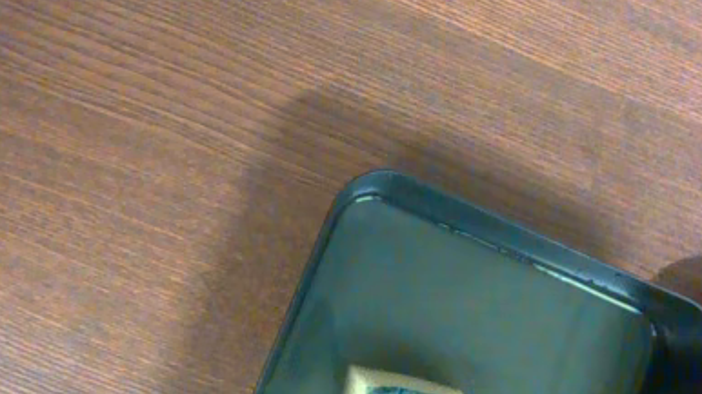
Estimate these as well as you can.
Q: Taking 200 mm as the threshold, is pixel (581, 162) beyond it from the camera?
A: yes
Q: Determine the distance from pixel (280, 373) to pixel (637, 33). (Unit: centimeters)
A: 25.8 cm
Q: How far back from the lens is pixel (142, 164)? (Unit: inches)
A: 11.2 in
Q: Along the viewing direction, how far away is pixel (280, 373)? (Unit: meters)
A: 0.279 m
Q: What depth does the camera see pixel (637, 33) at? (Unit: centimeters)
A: 33.3 cm
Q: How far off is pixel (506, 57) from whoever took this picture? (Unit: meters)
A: 0.321 m
